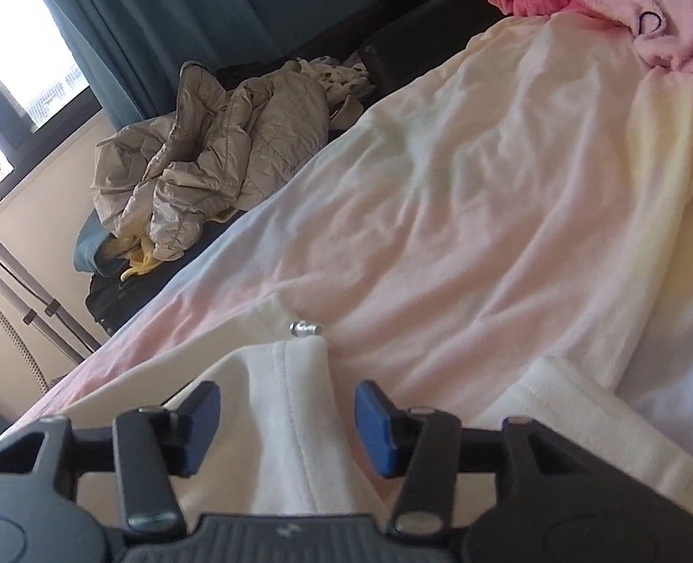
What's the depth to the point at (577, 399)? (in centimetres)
About 14.1 centimetres from the camera.
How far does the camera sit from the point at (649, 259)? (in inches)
The point at (649, 259) sits about 7.6 inches away.
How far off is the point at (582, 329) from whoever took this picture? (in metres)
The camera is 0.191 metres from the point at (582, 329).
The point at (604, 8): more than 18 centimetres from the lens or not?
yes
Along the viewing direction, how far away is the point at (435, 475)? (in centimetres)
Its depth is about 7.1 centimetres.
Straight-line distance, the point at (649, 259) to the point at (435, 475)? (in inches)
Best guess: 7.5 inches.
